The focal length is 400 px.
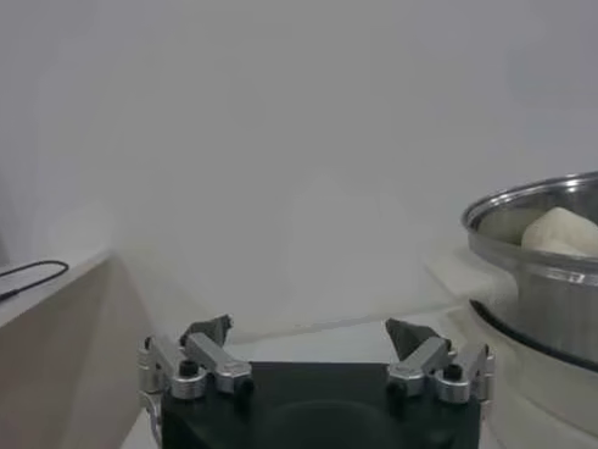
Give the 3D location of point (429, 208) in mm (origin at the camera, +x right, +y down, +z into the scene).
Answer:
(205, -26, 633)

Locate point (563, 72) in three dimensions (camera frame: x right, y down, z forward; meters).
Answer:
(0.384, -0.220, 0.581)

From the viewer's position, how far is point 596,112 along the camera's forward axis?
58.7cm

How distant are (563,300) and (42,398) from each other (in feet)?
2.884

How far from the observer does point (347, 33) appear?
23.47 inches

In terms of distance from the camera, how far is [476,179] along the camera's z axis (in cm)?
62.0

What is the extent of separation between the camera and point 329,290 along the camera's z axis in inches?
26.32

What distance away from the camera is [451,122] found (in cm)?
60.7

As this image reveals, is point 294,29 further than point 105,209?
No

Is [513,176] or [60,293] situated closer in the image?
[513,176]

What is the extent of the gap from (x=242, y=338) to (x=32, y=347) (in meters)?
0.403

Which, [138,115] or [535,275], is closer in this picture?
[535,275]

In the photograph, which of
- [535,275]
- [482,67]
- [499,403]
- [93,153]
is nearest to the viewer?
[535,275]

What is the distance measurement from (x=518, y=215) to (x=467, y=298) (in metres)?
0.184

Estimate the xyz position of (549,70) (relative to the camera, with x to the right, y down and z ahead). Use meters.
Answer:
(0.365, -0.224, 0.582)

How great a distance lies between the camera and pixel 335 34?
0.598 m

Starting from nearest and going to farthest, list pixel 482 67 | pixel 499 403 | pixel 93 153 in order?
pixel 499 403 → pixel 482 67 → pixel 93 153

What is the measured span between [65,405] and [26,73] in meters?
0.603

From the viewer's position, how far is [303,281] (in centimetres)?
66.8

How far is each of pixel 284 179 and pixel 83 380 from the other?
0.535 metres

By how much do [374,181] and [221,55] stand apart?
0.307 metres

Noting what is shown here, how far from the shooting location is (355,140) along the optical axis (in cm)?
62.2

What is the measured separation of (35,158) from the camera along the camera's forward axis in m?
0.665
